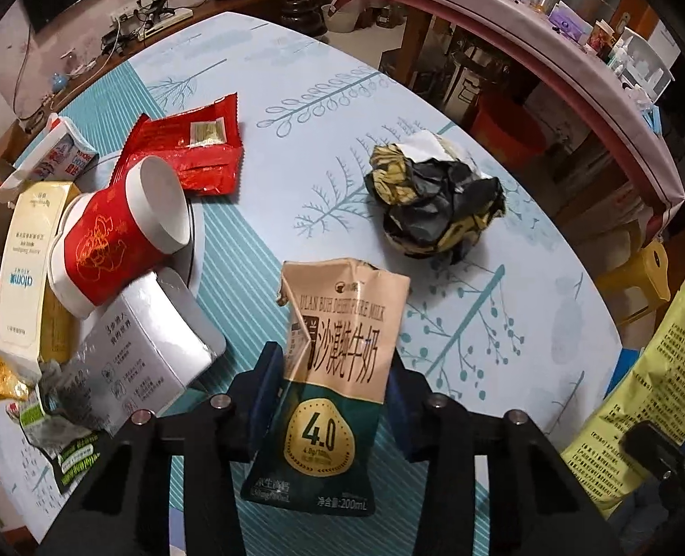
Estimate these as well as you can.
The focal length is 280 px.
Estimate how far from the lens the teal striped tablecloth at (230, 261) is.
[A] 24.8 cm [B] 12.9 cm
B
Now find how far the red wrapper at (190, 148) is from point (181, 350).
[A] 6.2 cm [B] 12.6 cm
B
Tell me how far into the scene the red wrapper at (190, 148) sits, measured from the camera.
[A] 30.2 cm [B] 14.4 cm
B
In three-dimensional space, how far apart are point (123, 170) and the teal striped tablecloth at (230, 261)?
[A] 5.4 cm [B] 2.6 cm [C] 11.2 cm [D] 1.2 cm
C
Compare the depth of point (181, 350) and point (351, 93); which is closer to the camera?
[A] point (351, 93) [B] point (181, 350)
B
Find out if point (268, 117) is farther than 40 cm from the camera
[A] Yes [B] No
B
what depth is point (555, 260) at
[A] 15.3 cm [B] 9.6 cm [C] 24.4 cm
A
